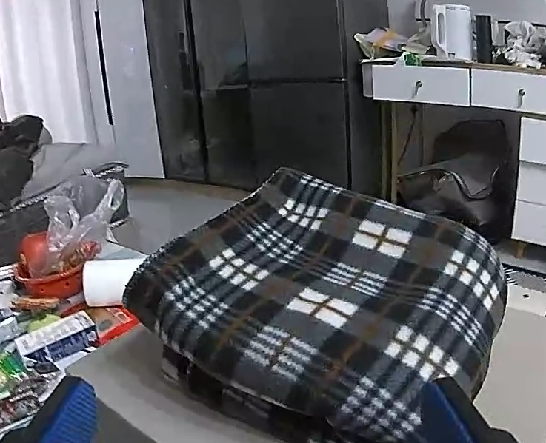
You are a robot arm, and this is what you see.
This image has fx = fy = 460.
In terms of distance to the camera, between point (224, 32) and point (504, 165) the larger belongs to point (224, 32).
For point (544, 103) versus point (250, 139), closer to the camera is point (544, 103).
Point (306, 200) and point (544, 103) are 1.30 m apart.
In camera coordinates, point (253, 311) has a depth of 0.31 m.
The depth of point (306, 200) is 0.40 m.
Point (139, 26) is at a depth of 2.29 m.
